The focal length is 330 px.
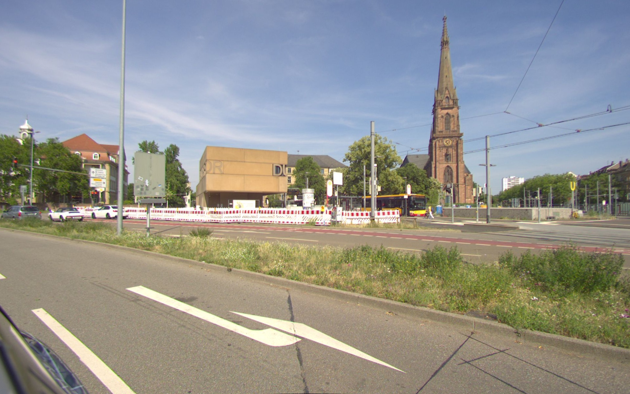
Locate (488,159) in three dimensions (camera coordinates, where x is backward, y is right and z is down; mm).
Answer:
(-27169, 14809, -2903)

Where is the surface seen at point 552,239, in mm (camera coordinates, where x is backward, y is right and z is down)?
(-14892, 11032, 1945)

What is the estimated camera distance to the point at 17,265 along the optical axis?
811cm

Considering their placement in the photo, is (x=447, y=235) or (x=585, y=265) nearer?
(x=585, y=265)

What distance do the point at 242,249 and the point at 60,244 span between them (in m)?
8.19

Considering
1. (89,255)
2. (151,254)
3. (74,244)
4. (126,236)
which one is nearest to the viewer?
(151,254)

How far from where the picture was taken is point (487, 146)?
89.3ft

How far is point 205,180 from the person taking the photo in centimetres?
3478

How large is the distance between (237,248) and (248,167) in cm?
2755

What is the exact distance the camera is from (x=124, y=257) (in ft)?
29.6

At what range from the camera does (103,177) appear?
140ft

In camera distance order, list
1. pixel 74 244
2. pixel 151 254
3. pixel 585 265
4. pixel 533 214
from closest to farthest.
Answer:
pixel 585 265
pixel 151 254
pixel 74 244
pixel 533 214

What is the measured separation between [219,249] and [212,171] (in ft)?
88.1

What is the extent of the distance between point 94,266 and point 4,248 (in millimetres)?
6968

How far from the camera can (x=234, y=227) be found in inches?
895

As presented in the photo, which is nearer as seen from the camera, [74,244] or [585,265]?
[585,265]

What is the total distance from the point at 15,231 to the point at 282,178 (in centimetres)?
2421

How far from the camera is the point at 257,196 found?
134 ft

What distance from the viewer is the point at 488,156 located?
27.2 metres

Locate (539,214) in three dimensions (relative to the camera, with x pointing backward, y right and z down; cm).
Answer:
(-3675, 2572, 206)

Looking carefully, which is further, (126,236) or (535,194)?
(535,194)

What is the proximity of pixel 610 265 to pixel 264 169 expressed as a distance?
1348 inches

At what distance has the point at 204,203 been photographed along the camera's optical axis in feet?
125
